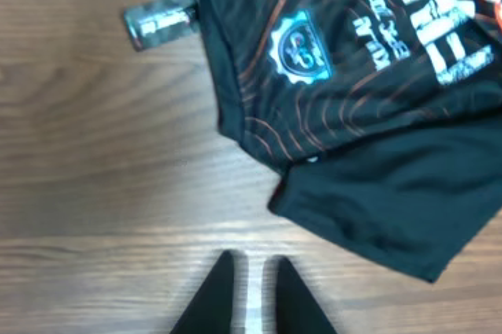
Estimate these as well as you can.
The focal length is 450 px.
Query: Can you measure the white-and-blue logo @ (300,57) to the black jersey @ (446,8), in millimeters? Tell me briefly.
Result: The Euclidean distance from the white-and-blue logo @ (300,57) to the black jersey @ (446,8) measures 122 mm.
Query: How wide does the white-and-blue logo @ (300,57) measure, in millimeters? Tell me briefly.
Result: The estimated width of the white-and-blue logo @ (300,57) is 37 mm.
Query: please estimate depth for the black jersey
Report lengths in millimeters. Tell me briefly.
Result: The range from the camera to the black jersey is 344 mm.
